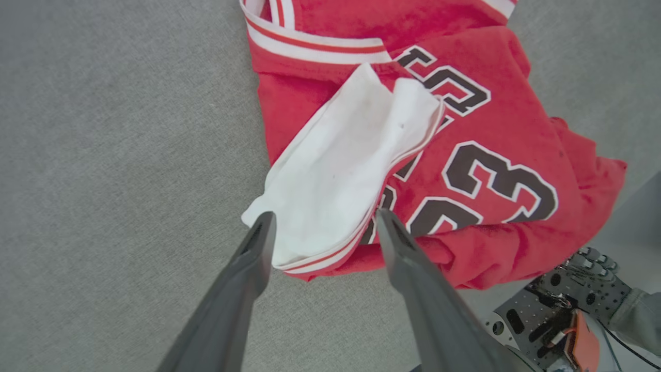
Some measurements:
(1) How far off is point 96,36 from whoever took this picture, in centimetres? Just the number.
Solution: 19.7
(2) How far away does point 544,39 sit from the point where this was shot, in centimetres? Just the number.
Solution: 21.6
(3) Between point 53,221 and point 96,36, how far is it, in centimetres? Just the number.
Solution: 15.3
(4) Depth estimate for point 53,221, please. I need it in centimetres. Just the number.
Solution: 19.2
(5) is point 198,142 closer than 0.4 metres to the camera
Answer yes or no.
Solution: Yes
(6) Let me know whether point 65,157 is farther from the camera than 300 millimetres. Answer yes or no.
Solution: No
